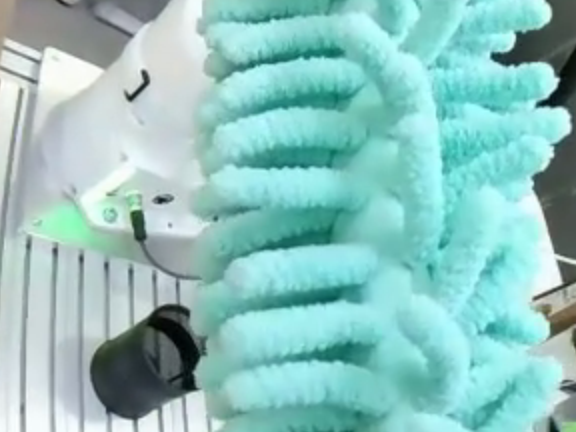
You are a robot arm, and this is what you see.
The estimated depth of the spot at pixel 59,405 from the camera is 21.9 inches.
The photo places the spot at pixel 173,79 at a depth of 21.0 inches.
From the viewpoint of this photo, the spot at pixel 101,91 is 22.8 inches away.
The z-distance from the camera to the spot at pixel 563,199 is 99.4 inches.
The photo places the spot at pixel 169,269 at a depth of 26.6 inches.
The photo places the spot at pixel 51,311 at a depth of 23.6 inches.
